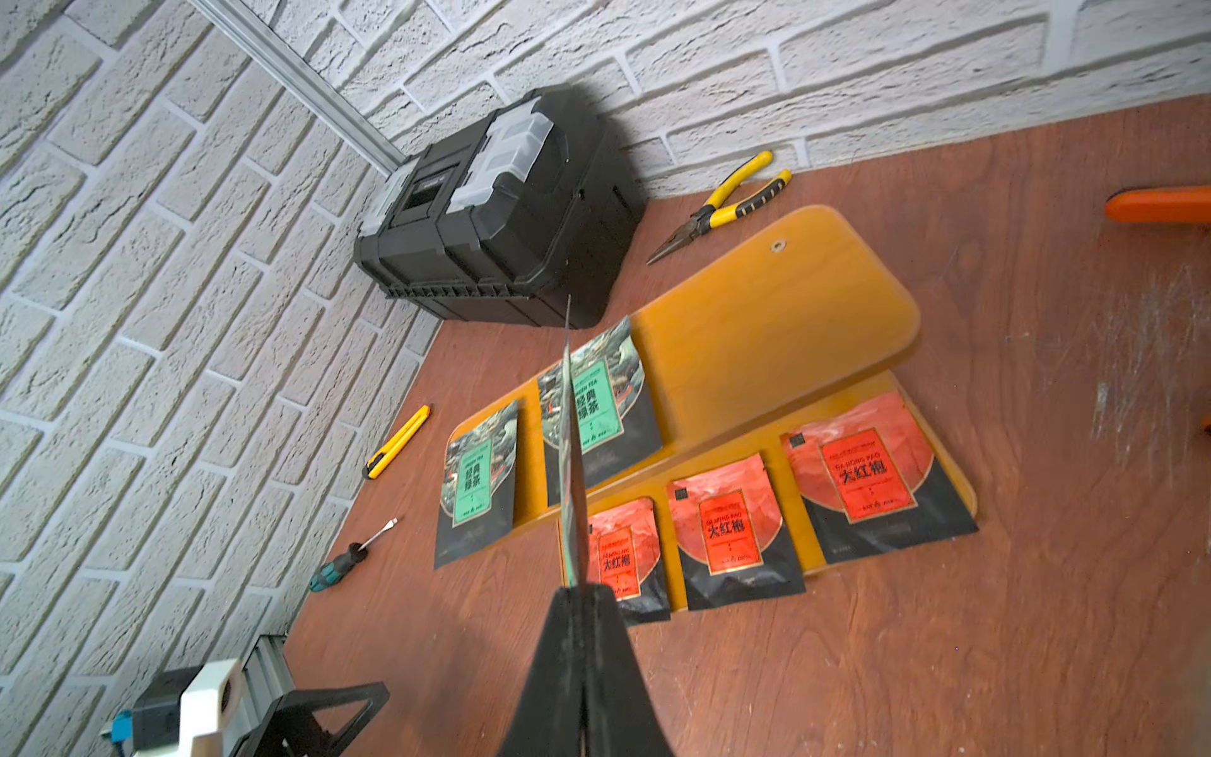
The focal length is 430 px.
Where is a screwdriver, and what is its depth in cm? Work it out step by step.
Location: (338, 569)
Edges: (310, 590), (396, 523)
Apparent size = √((396 − 310)² + (590 − 523)²) = 109 px
Real size ≈ 15.3 cm
Depth = focal length × real size / apparent size = 430 × 15.3 / 109 = 60.4 cm
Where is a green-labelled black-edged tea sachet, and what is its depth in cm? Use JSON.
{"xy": [481, 455], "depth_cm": 29.3}
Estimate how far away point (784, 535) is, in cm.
28.9
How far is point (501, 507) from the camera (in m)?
0.26
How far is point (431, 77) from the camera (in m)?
0.56
